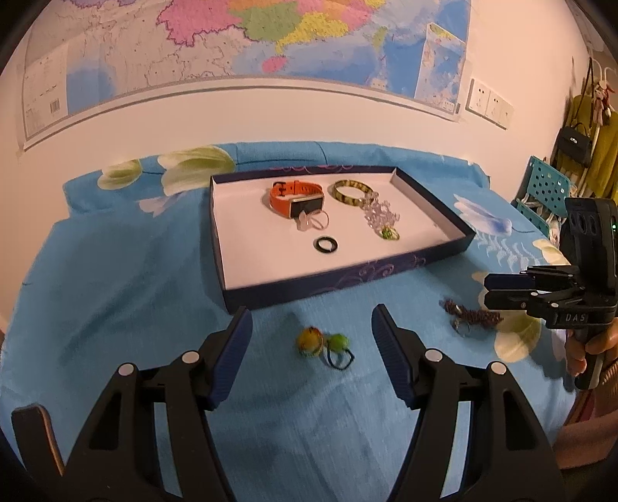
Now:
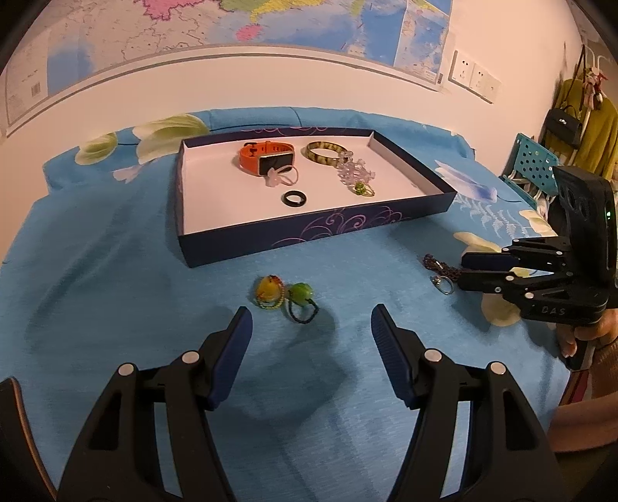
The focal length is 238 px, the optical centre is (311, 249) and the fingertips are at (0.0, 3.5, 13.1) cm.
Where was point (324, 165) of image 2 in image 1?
[351, 206]
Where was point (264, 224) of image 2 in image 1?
[304, 279]
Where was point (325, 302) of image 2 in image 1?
[358, 350]
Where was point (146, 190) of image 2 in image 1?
[177, 227]
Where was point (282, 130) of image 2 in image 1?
[310, 168]
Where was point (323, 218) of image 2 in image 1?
[357, 270]
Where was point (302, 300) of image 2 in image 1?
[339, 349]
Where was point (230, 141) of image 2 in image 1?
[259, 178]
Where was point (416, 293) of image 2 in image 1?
[437, 337]
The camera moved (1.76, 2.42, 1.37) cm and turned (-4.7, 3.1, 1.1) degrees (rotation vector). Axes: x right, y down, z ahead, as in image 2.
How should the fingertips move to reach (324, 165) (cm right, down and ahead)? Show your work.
Same point in image 1: (351, 206)
Lens distortion: too large to triangulate
Depth by eye ≈ 28.8 cm
Right of the camera ≈ 1.7 cm
Down from the camera ≈ -10.6 cm
Offset = (right, down, depth) − fingertips = (1.7, -10.6, 28.8) − (0.0, 3.5, 13.1) = (1.7, -14.1, 15.7) cm
Is that point where the fingertips would close? no
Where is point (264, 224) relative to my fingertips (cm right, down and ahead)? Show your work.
Same point in image 1: (304, 279)
Lens distortion: small
With the camera's turn undone = (304, 279) rotated by (4.7, -3.1, -1.1) degrees = (292, 260)
Shift in y = 260 − 224 = 36 px
Pixels from centre = 260 − 249 = 11 px
Depth = (focal length × move down − pixels from centre × move ahead) / shift = (238 × 2.42 − 11 × 1.37) / 36 = (575.96 − 15.07) / 36 = 560.89 / 36 = 15.6 cm
Right of the camera = (x − centre x) × depth / focal length = (264 − 311) × 15.6 / 238 = -3.1 cm
Down from the camera = (y − centre y) × depth / focal length = (224 − 249) × 15.6 / 238 = -1.6 cm
Offset = (right, down, depth) − fingertips = (-3.1, -1.6, 15.6) − (0.0, 3.5, 13.1) = (-3.1, -5.1, 2.5) cm
Is that point where the fingertips would close? no
